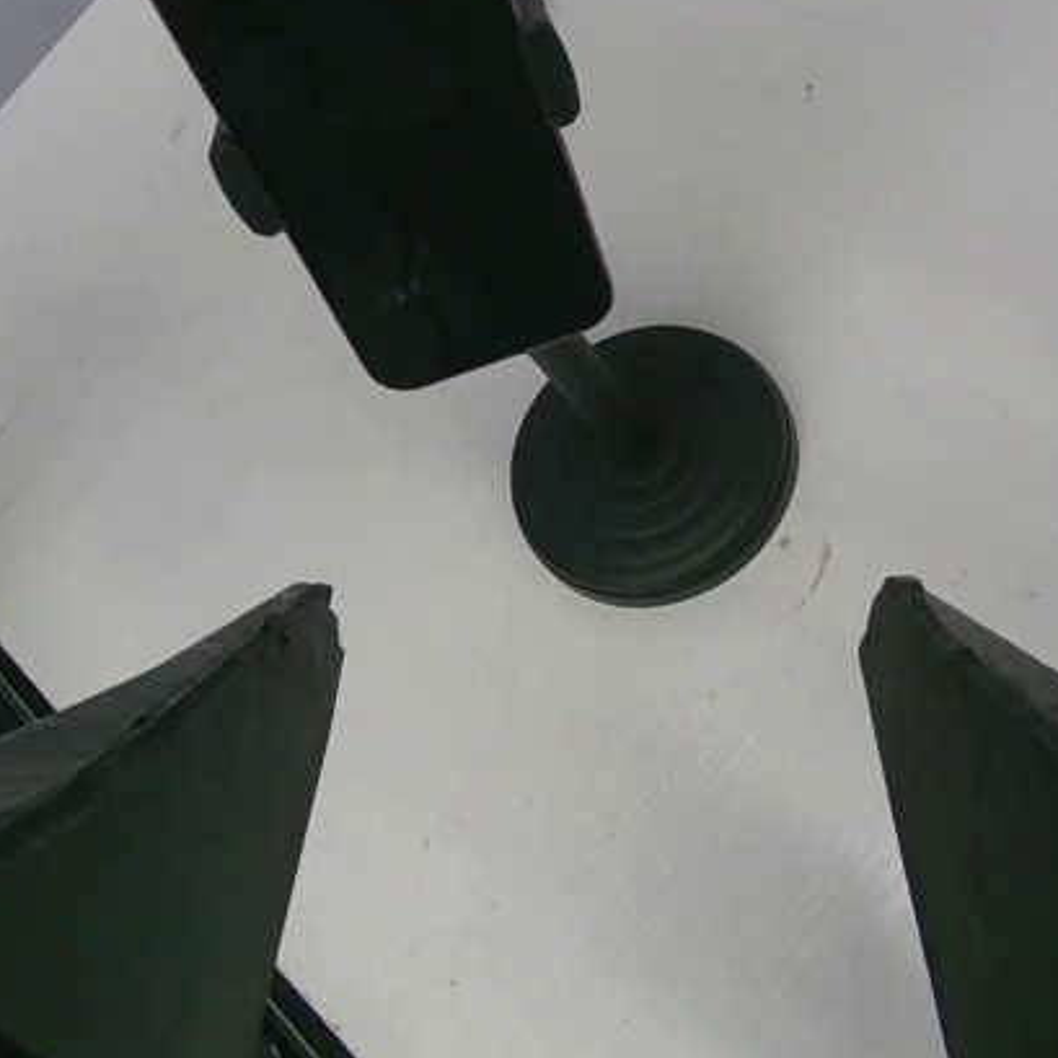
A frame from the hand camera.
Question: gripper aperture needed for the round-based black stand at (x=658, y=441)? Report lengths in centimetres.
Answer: Just about 10.9 centimetres.

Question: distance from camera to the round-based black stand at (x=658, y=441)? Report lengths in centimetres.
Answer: It's roughly 41.5 centimetres from the lens.

